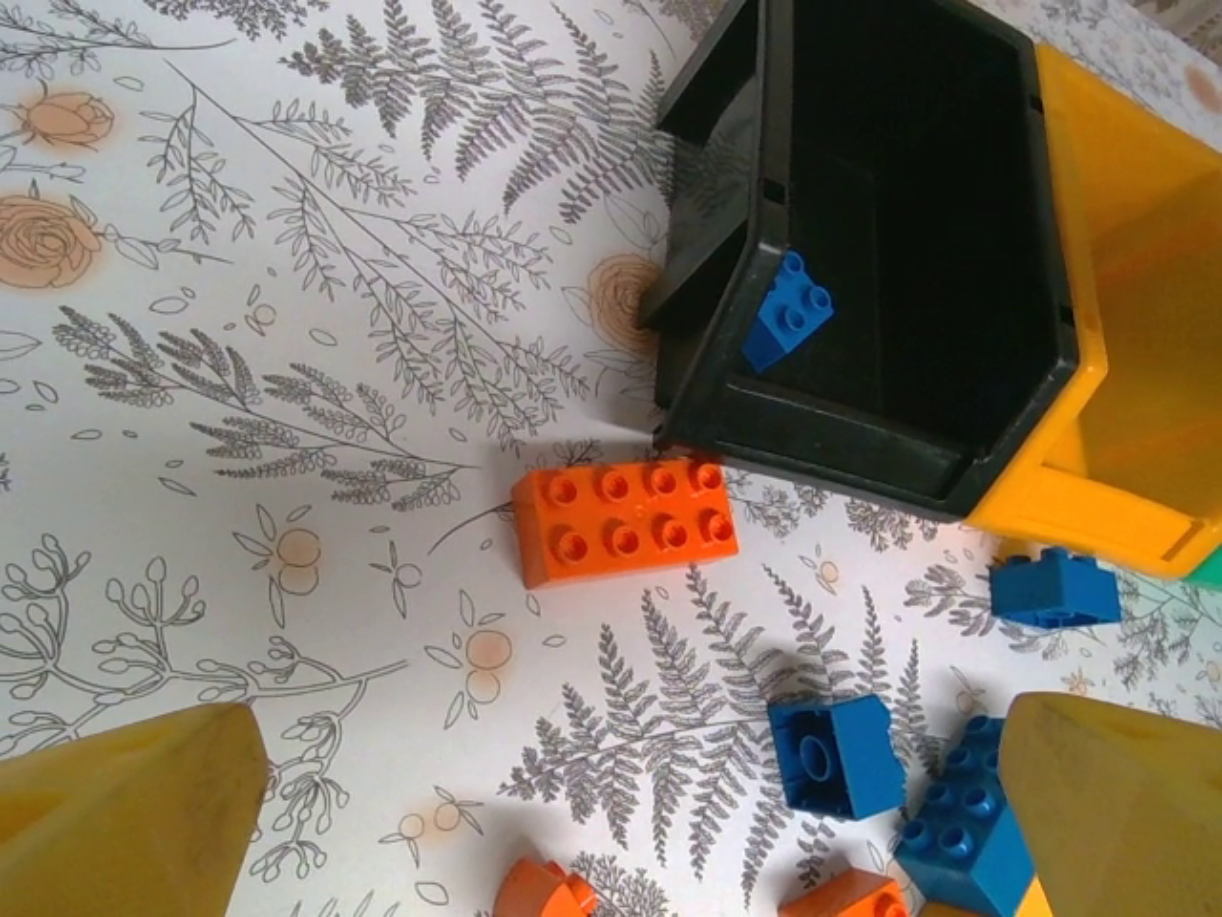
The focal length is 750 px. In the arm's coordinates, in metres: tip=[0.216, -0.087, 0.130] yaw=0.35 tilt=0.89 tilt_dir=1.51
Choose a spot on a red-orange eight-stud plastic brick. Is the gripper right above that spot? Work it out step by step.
Red-orange eight-stud plastic brick: at (629, 522)
Going straight down, the gripper lands at: (434, 729)
Error right in the image ≈ 0.048 m
Error up in the image ≈ 0.056 m
Image right, in the arm's axes = (cos(yaw), sin(yaw)) = (cos(0.35), sin(0.35)) = (0.939, 0.343)
Image up, in the arm's axes = (-sin(yaw), cos(yaw)) = (-0.343, 0.939)
Move = error right · image right + error up · image up = 0.048 · (0.939, 0.343) + 0.056 · (-0.343, 0.939) = (0.026, 0.069) m
New position = tip + move = (0.216, -0.087) + (0.026, 0.069) = (0.242, -0.018) m
Distance to move = √(0.026² + 0.069²) = 0.074 m
Lined up (within 0.02 m)? 0.074 ≥ 0.02, so no
